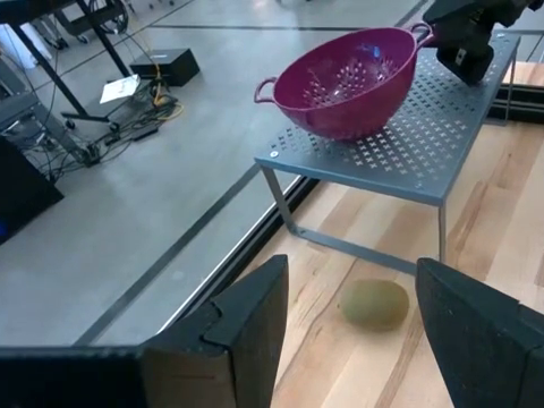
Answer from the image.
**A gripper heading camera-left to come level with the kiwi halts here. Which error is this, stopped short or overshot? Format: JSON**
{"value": "overshot"}

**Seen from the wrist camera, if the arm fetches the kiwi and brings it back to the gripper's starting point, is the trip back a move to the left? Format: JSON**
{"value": "yes"}

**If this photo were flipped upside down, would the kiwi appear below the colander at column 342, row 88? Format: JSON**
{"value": "no"}

